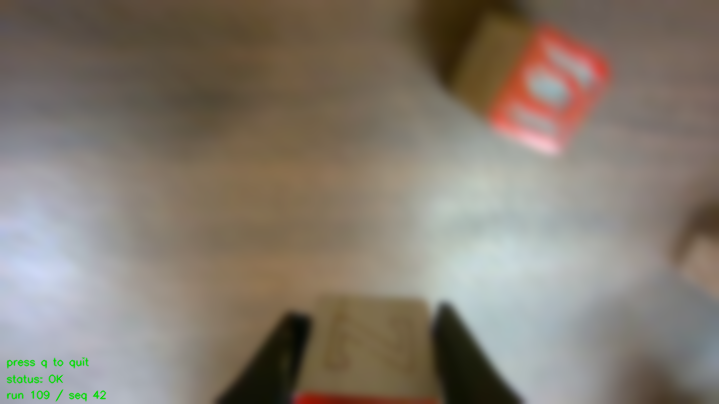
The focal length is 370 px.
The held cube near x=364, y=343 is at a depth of 3.2 inches.
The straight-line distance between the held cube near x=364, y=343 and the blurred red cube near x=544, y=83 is 3.5 inches.
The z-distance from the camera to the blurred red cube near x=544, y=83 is 4.2 inches.
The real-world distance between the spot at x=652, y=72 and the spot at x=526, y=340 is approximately 6.7 inches.
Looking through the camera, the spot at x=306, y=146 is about 5.4 inches away.
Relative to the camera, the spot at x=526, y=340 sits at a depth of 9.3 inches.
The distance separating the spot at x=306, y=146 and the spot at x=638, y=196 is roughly 6.7 inches.
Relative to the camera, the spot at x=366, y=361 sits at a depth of 3.1 inches.
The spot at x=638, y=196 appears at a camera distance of 7.2 inches.
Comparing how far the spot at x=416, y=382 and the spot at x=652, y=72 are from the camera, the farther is the spot at x=652, y=72.
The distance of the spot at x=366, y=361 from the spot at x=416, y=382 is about 0.4 inches.
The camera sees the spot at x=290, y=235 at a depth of 6.2 inches.
